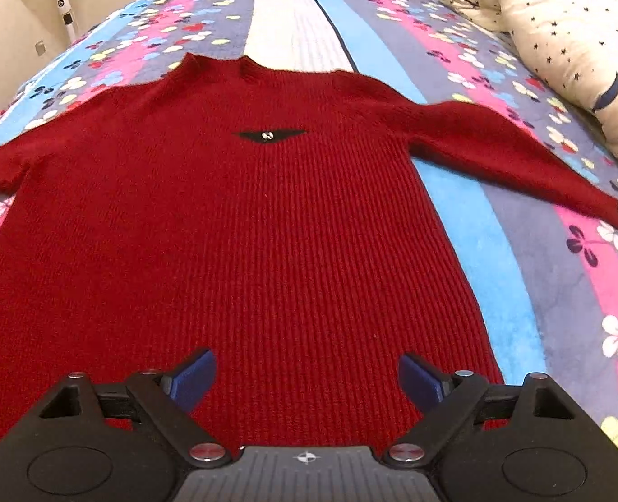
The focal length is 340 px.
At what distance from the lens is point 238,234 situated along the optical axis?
29.0 centimetres

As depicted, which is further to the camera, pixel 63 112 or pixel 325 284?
pixel 63 112

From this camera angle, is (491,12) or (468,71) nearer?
(468,71)

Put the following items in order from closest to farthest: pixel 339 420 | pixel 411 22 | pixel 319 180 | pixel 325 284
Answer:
pixel 339 420, pixel 325 284, pixel 319 180, pixel 411 22

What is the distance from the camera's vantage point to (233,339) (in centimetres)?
23.4

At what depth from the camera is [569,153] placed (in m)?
0.486

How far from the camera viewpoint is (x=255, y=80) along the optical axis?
0.461 metres

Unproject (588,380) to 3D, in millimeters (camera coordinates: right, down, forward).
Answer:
(282, 123, 234)

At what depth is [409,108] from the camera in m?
0.406

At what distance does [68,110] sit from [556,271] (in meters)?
0.780

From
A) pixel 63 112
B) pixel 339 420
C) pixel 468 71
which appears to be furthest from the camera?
pixel 468 71

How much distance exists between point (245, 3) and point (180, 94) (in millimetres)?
718

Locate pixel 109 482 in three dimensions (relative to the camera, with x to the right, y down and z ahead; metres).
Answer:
(-0.035, 0.039, 0.040)

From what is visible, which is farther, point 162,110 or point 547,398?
point 162,110

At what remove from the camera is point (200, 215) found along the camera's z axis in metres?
0.300

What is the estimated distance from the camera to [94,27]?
812mm

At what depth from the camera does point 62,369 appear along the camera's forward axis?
0.665 ft

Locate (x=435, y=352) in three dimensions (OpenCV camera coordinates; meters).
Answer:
(0.094, 0.075, 0.231)

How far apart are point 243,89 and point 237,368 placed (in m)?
0.388

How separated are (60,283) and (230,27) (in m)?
0.731

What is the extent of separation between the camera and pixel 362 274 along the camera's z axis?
271mm

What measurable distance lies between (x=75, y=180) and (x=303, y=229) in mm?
276

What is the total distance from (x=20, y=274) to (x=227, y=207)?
0.229 meters
